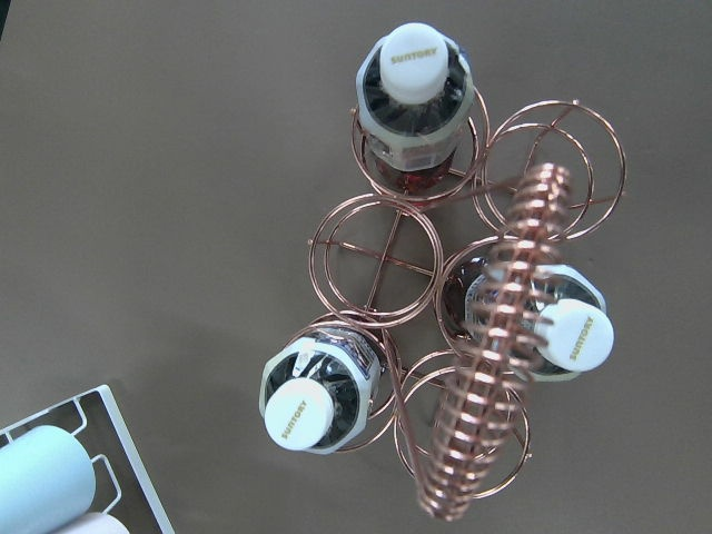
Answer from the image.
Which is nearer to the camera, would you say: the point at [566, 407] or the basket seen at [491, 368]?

The basket seen at [491, 368]

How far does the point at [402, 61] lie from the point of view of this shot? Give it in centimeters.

Approximately 23.9 cm

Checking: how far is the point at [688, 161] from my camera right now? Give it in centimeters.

Approximately 41.8 cm

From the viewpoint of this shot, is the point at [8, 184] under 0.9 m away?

Yes

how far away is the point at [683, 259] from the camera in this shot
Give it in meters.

Approximately 0.422 m

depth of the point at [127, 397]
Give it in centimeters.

Approximately 47.4 cm

